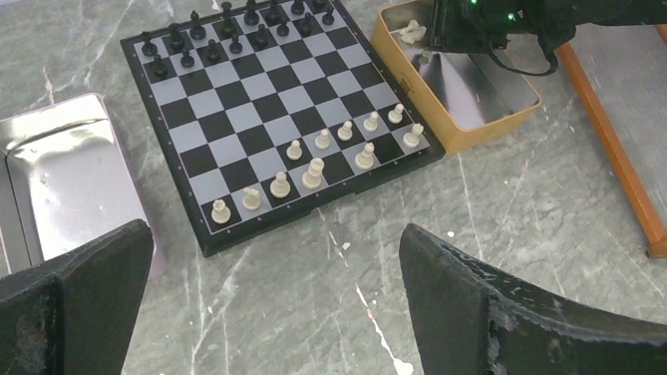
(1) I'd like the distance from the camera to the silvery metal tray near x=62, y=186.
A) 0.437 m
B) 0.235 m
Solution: A
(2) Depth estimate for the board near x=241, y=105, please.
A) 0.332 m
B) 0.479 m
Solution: B
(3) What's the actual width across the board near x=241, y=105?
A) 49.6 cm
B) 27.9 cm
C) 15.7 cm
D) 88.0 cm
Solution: B
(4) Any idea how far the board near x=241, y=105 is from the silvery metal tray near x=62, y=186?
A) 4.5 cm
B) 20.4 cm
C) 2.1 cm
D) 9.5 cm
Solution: B
